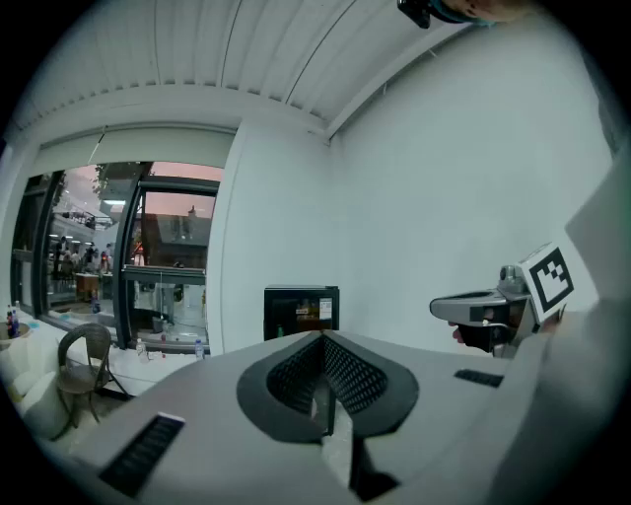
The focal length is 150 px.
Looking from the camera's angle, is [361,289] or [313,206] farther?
[313,206]

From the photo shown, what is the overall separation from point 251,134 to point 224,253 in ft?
3.65

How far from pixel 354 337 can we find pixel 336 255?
4.067ft

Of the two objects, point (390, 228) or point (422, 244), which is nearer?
point (422, 244)

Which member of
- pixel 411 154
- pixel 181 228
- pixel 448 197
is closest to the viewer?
pixel 448 197

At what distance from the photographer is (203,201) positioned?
1107mm

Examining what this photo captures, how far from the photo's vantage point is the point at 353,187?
1.22 metres

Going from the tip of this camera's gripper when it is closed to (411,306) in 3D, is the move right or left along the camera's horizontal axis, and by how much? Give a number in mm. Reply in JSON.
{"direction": "right", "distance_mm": 549}

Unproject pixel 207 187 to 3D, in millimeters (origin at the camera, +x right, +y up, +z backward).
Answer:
(-971, 586, -1080)

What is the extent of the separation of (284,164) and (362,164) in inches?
27.21

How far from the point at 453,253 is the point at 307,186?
1.22 m

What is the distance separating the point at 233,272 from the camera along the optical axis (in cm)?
94.1

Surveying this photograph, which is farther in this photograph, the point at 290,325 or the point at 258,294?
the point at 258,294

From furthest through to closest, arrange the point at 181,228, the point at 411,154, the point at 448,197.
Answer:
the point at 181,228 > the point at 411,154 > the point at 448,197

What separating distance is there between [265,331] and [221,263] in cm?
57.9

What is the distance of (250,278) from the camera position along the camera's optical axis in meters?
0.99

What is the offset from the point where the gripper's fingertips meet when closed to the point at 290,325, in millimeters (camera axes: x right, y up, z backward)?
(-136, -290, -552)

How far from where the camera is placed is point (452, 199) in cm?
61.9

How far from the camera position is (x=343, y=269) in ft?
4.08

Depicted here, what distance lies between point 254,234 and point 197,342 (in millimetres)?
946

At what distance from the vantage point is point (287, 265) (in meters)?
1.13

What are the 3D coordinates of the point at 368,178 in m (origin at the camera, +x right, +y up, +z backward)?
(0.411, 0.615, -1.093)

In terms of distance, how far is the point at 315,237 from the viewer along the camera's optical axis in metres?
1.28

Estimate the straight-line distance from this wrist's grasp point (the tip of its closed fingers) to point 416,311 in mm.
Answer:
894

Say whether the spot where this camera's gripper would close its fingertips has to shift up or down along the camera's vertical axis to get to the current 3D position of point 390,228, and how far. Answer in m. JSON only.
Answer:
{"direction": "up", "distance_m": 0.225}

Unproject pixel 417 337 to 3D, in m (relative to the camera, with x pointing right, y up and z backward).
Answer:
(0.585, -0.491, -0.707)

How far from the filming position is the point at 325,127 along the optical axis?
1.40m
